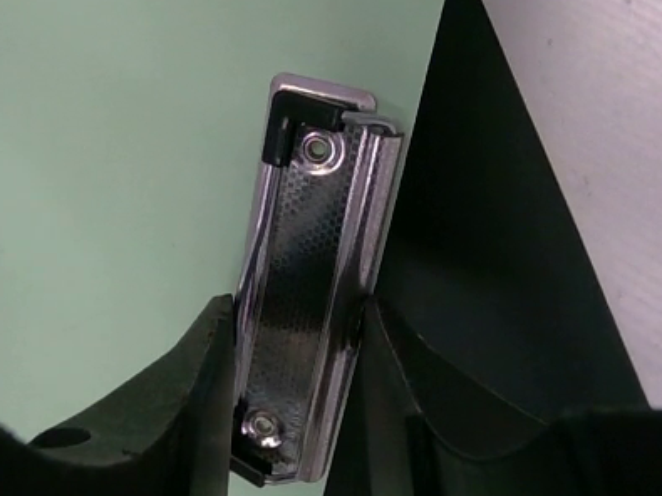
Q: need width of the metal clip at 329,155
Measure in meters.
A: 0.027 meters.
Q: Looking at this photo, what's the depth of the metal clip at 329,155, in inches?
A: 5.3 inches.
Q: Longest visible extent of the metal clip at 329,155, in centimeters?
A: 9.1 centimeters.
